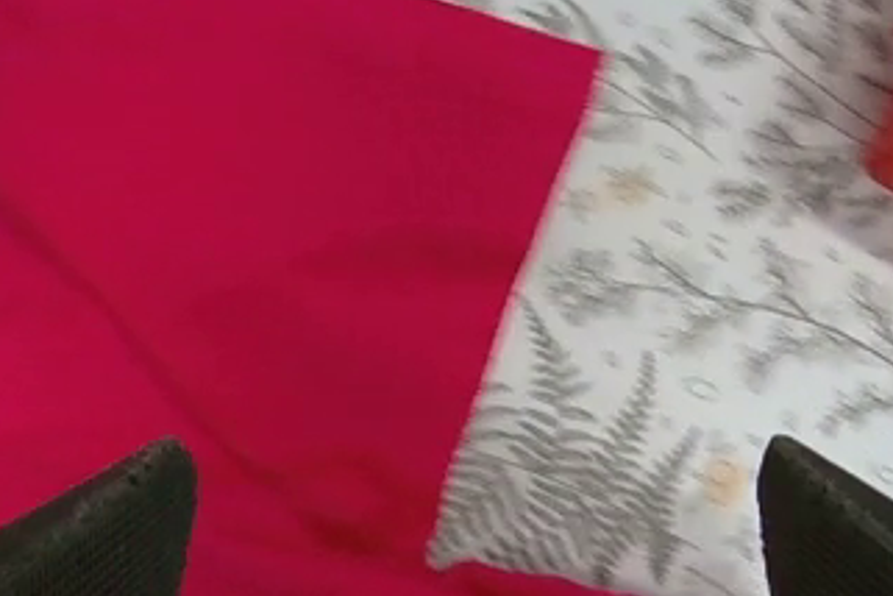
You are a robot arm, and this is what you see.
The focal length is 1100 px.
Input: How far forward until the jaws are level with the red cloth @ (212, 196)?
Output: 15.7 centimeters
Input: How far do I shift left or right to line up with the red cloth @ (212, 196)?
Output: 8.0 centimeters to the left
